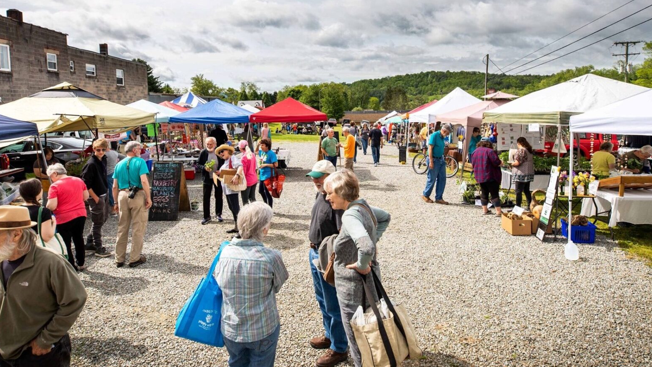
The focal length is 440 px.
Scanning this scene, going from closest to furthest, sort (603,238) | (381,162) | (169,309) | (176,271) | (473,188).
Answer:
(169,309) → (176,271) → (603,238) → (473,188) → (381,162)

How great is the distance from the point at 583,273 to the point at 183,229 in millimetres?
6644

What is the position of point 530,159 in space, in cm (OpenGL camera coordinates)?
(414, 48, -902)

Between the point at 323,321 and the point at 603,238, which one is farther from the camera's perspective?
the point at 603,238

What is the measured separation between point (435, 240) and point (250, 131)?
8.35 metres

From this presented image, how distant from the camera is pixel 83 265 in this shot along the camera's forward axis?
19.6 feet

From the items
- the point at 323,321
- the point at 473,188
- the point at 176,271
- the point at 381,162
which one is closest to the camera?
the point at 323,321

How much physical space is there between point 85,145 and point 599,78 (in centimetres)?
1659

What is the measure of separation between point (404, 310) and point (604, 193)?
6.90 meters

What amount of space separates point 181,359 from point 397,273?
10.5 ft

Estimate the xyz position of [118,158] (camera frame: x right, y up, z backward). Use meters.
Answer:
(-4.92, 0.58, -10.14)

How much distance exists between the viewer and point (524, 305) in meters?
5.09

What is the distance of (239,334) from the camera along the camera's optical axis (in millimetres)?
2565

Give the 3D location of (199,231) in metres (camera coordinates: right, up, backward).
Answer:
(-2.40, -0.91, -8.13)

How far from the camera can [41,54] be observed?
73.3 feet

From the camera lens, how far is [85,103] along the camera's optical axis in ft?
33.4

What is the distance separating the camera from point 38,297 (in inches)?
92.3

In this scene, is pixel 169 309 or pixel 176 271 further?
pixel 176 271

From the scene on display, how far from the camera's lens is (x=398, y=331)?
274 centimetres

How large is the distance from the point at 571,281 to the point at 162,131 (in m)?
19.6

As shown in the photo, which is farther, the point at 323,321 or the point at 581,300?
the point at 581,300

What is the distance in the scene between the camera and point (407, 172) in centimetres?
1669

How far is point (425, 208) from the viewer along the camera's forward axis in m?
10.3
